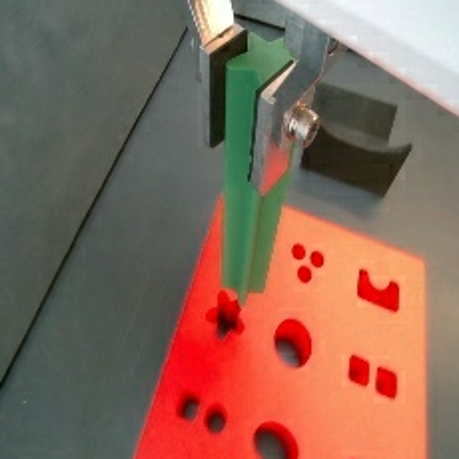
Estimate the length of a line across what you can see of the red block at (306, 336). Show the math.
True size: about 23.9 cm
Edge pixels: (176, 336), (424, 336)
Size in the image = 424 - 176 = 248 px
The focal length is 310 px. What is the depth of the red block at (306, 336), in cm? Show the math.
Distance = focal length * true size / size in the image = 310 * 23.9 / 248 = 29.9 cm
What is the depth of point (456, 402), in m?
0.321
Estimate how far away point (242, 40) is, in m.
0.137
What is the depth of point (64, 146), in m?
0.390
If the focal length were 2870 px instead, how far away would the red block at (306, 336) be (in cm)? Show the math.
Distance = focal length * true size / size in the image = 2870 * 23.9 / 248 = 276.6 cm
